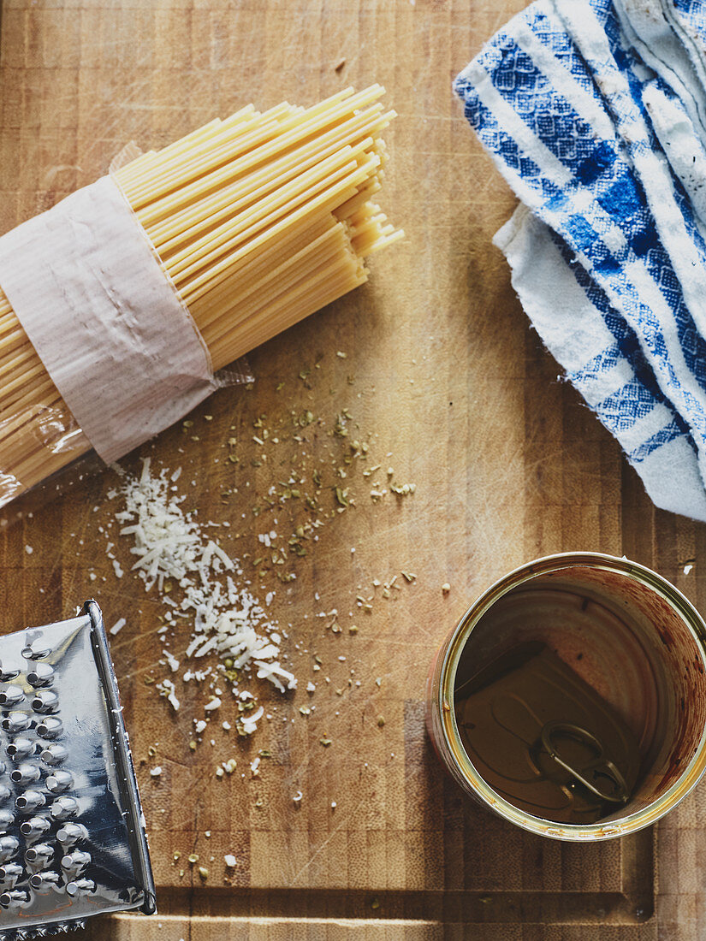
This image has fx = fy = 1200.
Q: What's the depth of the pull tab ring in this frame in inches? A rough figure will do. Leave out the unit.
A: 15
